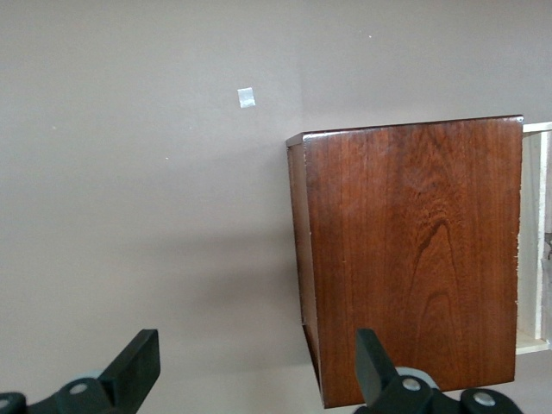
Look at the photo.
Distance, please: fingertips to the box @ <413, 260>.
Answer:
28.6 cm
